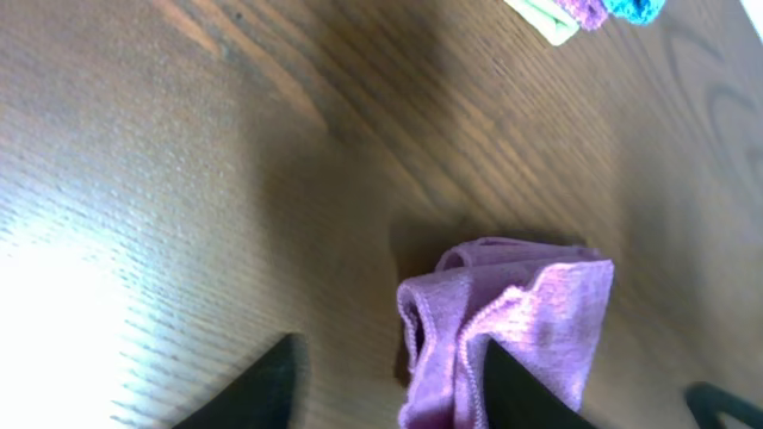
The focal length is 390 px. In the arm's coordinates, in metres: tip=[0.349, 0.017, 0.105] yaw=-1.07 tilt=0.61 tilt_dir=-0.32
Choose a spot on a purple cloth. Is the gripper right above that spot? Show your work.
Purple cloth: pixel (518, 292)
Going straight down, the gripper lands at: (278, 268)
Offset right in the picture ≈ 0.102 m
Offset up in the picture ≈ -0.009 m
Picture right, in the arm's axes = (cos(yaw), sin(yaw)) = (cos(-1.07), sin(-1.07)) = (0.480, -0.877)
Picture up, in the arm's axes = (-sin(yaw), cos(yaw)) = (0.877, 0.480)
Move = offset right × picture right + offset up × picture up = 0.102 × (0.480, -0.877) + (-0.009) × (0.877, 0.480) = (0.041, -0.094) m
Target = tip + move = (0.349, 0.017) + (0.041, -0.094) = (0.390, -0.077) m
Length of the move = √(0.041² + (-0.094)²) = 0.103 m
Lined up (within 0.02 m)? 0.103 ≥ 0.02, so no
